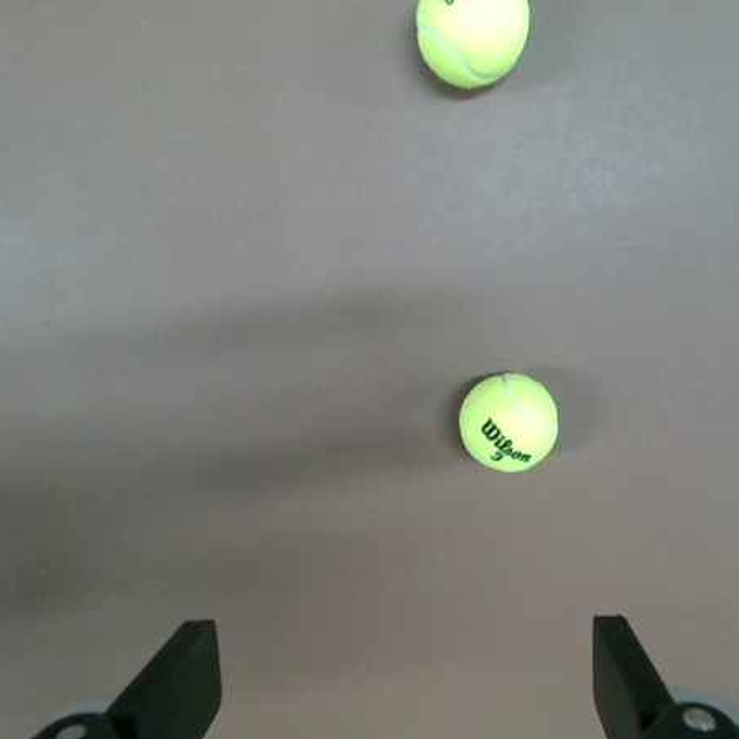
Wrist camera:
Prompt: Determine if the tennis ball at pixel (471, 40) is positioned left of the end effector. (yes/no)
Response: no

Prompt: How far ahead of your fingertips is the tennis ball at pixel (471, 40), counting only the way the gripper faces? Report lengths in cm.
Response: 22.9 cm

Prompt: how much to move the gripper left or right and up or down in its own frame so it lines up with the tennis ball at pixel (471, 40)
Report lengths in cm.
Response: 2.6 cm to the right, 24.0 cm up

